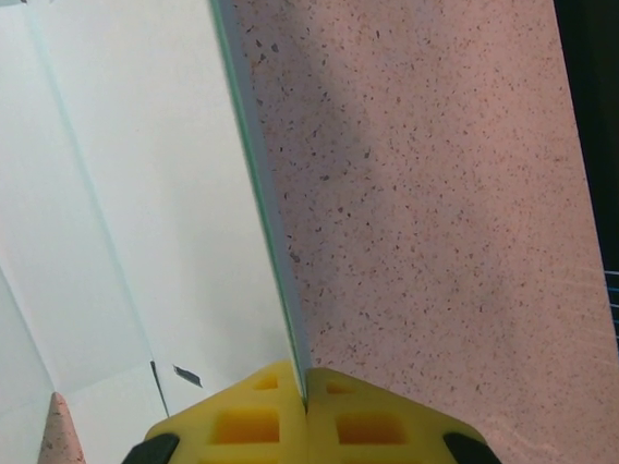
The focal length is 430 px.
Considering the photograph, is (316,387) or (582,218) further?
(582,218)

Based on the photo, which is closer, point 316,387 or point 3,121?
point 316,387

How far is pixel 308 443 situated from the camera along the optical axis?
0.202 feet

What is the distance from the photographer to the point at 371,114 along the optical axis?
25.0cm

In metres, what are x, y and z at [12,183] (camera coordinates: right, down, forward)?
(-0.112, -0.018, 0.157)

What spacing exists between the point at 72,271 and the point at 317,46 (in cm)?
16.5

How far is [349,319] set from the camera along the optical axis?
0.25 meters

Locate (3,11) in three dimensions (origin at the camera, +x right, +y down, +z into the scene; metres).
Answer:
(-0.109, -0.079, 0.149)

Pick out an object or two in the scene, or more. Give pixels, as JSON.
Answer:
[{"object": "paper box", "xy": [140, 180]}]

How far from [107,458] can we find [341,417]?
0.537ft

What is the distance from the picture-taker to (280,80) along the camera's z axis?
0.22m

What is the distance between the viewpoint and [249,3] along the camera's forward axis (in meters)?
0.21

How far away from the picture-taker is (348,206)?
245 millimetres

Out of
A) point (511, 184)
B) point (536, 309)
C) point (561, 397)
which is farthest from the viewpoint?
point (561, 397)

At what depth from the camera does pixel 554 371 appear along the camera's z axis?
0.36 m

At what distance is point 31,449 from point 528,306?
331 millimetres

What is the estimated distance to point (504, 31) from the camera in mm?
306

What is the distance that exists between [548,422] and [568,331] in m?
0.08
